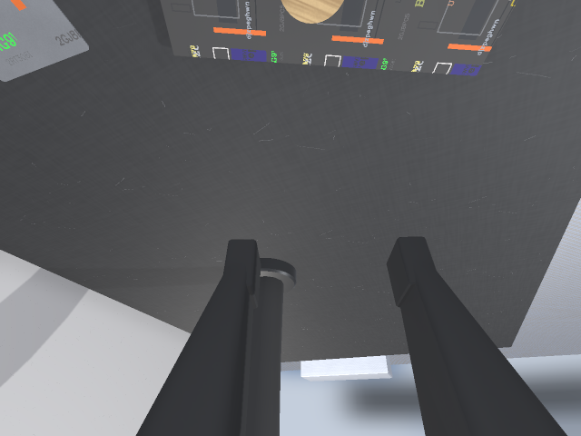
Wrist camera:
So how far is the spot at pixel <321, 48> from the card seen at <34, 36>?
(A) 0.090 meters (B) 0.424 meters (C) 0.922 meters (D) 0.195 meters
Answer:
D
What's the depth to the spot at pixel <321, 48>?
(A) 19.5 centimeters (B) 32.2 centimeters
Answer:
A
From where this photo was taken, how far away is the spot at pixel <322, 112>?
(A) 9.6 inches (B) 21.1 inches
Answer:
A
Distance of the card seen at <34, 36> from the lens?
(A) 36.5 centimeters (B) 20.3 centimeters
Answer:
B
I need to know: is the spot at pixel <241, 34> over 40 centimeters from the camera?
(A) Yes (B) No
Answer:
B
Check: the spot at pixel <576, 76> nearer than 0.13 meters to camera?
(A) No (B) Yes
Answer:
A
